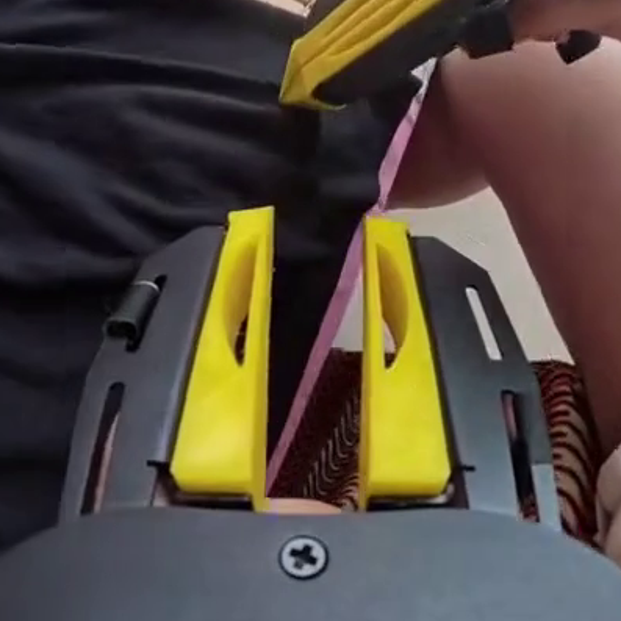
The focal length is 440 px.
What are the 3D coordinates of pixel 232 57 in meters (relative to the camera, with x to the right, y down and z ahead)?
(-0.041, -0.125, 0.194)

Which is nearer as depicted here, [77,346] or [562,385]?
[77,346]

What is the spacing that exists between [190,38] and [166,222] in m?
0.103

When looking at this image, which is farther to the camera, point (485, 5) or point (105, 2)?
point (105, 2)

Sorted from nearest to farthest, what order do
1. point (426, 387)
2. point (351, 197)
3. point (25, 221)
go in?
1. point (426, 387)
2. point (25, 221)
3. point (351, 197)

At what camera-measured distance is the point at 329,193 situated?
20.5cm

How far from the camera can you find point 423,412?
0.075 metres

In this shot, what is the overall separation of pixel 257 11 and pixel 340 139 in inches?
3.49

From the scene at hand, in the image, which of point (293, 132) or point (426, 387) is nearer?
point (426, 387)

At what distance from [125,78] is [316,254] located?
122mm

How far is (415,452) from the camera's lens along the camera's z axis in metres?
0.070

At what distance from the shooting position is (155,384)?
0.077 metres

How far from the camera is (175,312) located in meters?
0.089

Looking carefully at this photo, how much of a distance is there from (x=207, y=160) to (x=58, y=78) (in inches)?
3.15

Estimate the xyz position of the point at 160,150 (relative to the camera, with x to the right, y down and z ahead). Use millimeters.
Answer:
(-66, -66, 175)

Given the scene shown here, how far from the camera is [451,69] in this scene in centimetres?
27.9

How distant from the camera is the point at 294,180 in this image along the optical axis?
0.197m

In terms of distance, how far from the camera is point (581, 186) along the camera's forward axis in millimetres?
230

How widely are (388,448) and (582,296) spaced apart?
232mm

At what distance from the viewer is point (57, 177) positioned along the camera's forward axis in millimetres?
159

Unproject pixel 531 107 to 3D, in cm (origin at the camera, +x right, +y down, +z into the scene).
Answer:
(14.6, -12.7, 24.4)

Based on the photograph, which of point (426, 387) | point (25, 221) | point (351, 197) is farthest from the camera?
point (351, 197)

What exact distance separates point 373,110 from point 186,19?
0.114m
